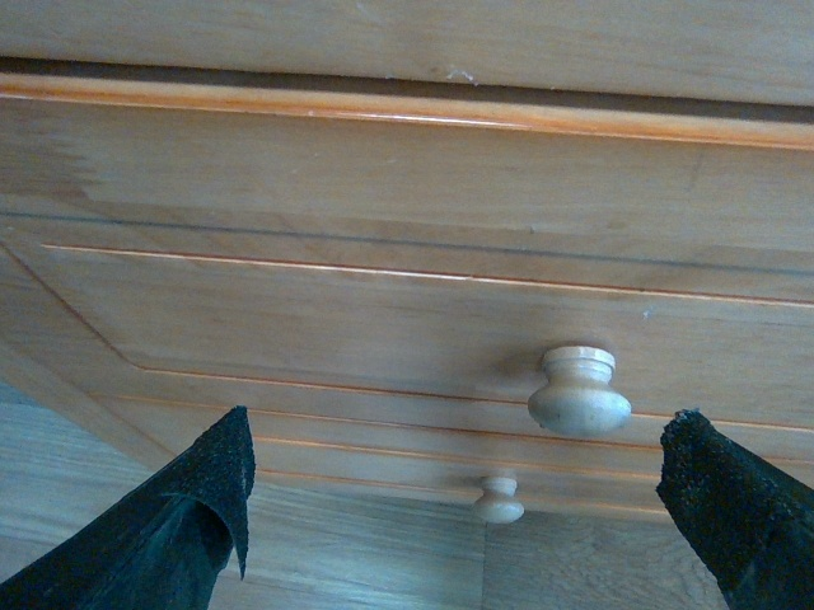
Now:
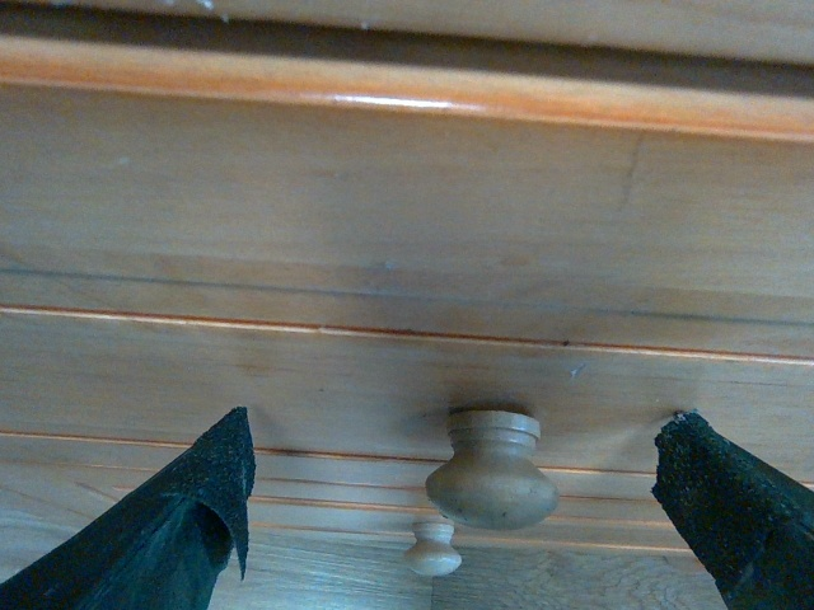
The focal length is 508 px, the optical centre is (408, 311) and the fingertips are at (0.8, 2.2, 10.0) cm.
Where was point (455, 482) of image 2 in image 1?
[549, 397]
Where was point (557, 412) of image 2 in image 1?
[629, 351]
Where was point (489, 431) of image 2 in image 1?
[578, 361]
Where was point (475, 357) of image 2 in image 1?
[573, 300]
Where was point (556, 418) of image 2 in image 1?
[627, 357]
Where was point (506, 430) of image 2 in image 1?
[591, 360]
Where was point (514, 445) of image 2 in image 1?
[597, 372]
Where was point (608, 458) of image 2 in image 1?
[664, 400]
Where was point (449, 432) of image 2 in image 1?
[545, 365]
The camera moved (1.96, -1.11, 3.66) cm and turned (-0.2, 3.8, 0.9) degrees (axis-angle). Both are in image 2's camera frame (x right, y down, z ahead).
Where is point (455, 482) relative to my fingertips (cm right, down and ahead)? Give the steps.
In image 1: (549, 397)
Lens distortion: small
Without the rotation = (549, 397) rotated by (0.2, -3.8, -0.9) degrees = (515, 392)
Shift in y = 392 - 482 = -90 px
Pixels from centre = 392 - 311 = 81 px
Depth = (focal length * move down - pixels from centre * move ahead) / shift = (508 * (-1.11) - 81 * 3.66) / (-90) = (-563.88 - 296.46) / (-90) = -860.34 / (-90) = 9.6 cm
Right of the camera = (x - centre x) * depth / focal length = (455 - 408) * 9.6 / 508 = 0.9 cm
Down from the camera = (y - centre y) * depth / focal length = (482 - 311) * 9.6 / 508 = 3.2 cm
From the fingertips = (right, down, depth) - fingertips = (0.9, 3.2, 9.6) - (0.8, 2.2, 10.0) = (0.1, 1.0, -0.4) cm
Between the fingers? yes
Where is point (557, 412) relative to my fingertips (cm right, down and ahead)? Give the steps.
In image 1: (629, 351)
Lens distortion: small
Without the rotation = (629, 351) rotated by (0.2, -3.8, -0.9) degrees = (591, 345)
Shift in y = 345 - 412 = -67 px
Pixels from centre = 345 - 311 = 34 px
Depth = (focal length * move down - pixels from centre * move ahead) / shift = (508 * (-1.11) - 34 * 3.66) / (-67) = (-563.88 - 124.44) / (-67) = -688.32 / (-67) = 10.3 cm
Right of the camera = (x - centre x) * depth / focal length = (557 - 408) * 10.3 / 508 = 3.0 cm
Down from the camera = (y - centre y) * depth / focal length = (412 - 311) * 10.3 / 508 = 2.0 cm
From the fingertips = (right, down, depth) - fingertips = (3.0, 2.0, 10.3) - (0.8, 2.2, 10.0) = (2.2, -0.2, 0.3) cm
Between the fingers? maybe
